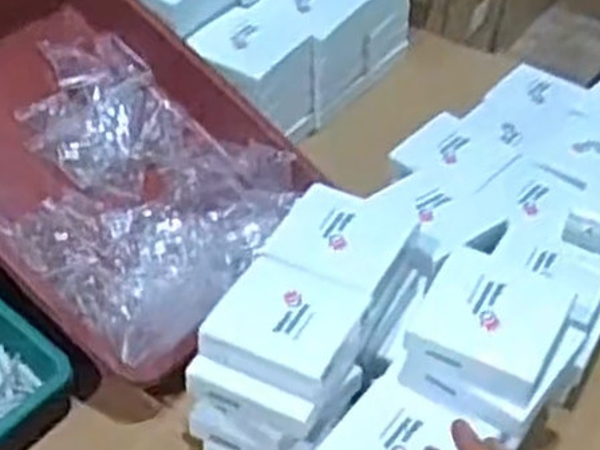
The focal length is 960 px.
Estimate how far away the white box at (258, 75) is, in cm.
87.4
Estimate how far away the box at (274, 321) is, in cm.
62.2
